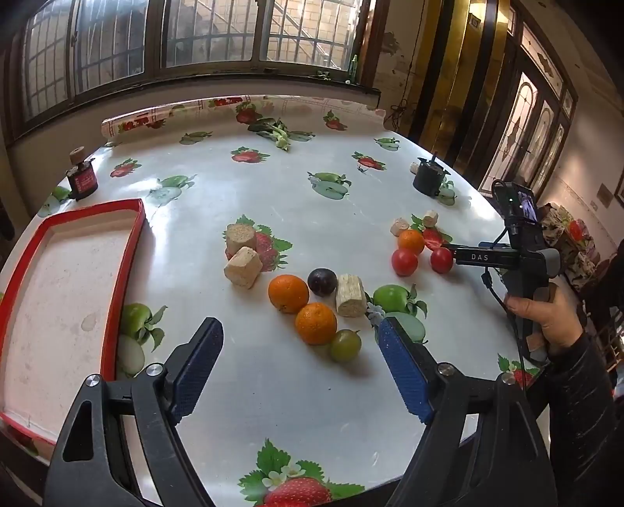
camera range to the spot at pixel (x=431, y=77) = 100 centimeters.
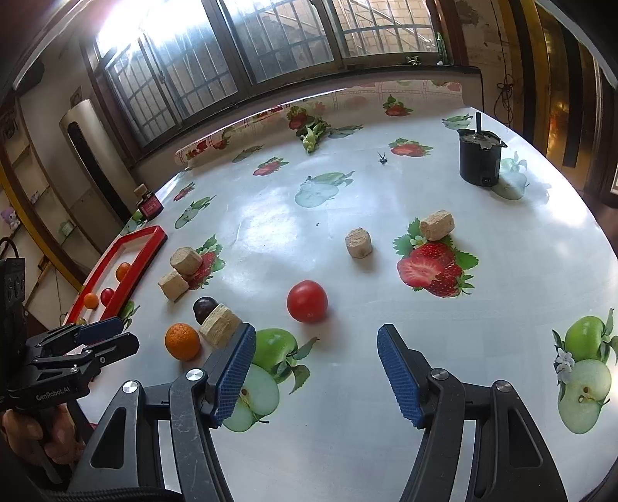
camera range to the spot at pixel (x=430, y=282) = 18 centimeters.
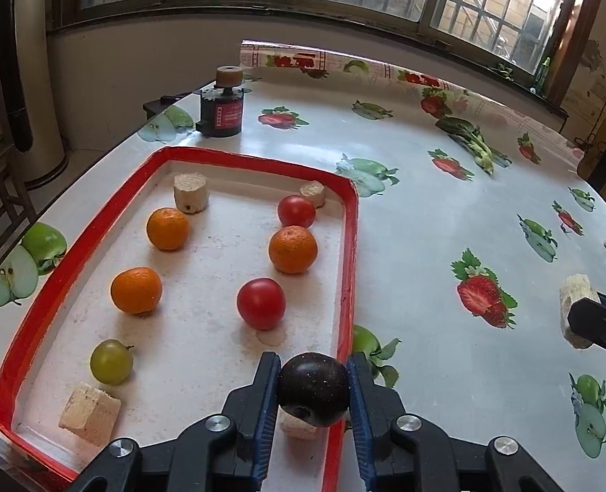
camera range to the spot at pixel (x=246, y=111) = 48 centimeters.
